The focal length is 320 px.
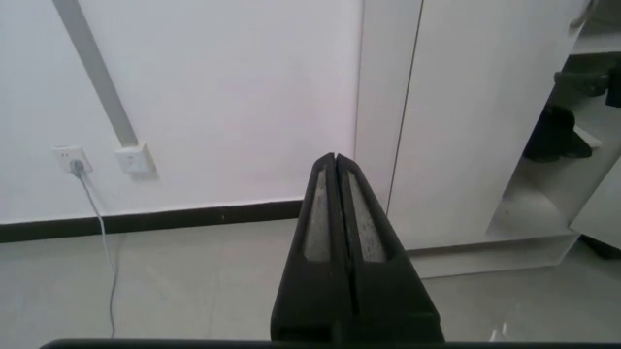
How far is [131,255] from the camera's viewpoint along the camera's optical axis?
27.49 inches

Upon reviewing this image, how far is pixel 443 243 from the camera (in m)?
0.581

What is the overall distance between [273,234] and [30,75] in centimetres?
53.4

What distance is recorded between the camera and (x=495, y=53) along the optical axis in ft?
1.187

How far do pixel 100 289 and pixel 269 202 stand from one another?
0.392 meters

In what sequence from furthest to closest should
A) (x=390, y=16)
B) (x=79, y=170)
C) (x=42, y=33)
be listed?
(x=79, y=170) → (x=42, y=33) → (x=390, y=16)

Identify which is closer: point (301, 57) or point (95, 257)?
point (301, 57)

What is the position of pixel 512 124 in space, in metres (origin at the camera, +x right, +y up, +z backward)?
(0.280, 0.072, -0.428)

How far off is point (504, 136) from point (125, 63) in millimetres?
608

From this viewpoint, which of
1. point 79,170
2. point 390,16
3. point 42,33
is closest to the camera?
point 390,16

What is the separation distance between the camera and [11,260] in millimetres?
695

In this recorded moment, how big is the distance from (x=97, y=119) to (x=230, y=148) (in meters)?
0.245

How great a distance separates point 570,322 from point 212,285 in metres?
0.702

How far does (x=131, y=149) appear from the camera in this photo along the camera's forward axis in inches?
23.69

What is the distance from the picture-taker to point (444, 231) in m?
0.555

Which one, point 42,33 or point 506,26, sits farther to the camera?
point 42,33

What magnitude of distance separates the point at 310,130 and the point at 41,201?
1.961 ft

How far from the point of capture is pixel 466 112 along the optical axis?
40.6cm

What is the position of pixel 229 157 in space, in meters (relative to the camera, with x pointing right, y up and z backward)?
(-0.164, 0.041, -0.653)

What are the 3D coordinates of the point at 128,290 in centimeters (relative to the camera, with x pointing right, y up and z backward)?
(-37.2, -23.4, -64.4)

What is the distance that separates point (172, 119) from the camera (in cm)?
59.5

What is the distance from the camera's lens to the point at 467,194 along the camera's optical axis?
503 mm
